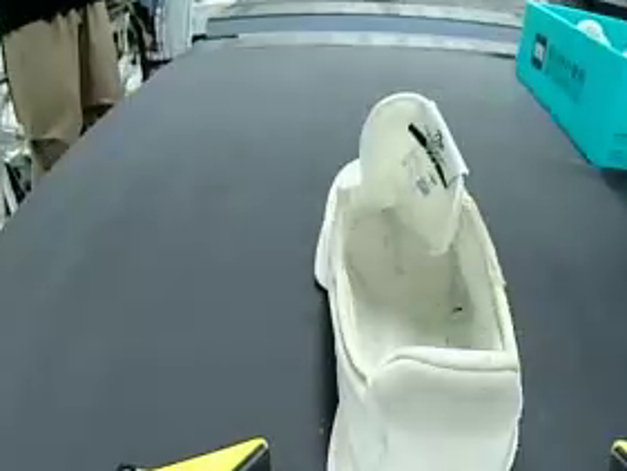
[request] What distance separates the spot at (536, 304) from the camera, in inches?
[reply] 11.7 inches
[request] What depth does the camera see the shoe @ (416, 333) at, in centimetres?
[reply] 23.5 centimetres
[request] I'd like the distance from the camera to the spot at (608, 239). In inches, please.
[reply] 13.8 inches
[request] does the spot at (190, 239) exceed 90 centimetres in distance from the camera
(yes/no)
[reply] no
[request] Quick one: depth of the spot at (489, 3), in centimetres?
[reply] 152.8 centimetres
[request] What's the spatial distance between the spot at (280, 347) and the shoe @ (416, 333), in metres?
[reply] 0.094 metres
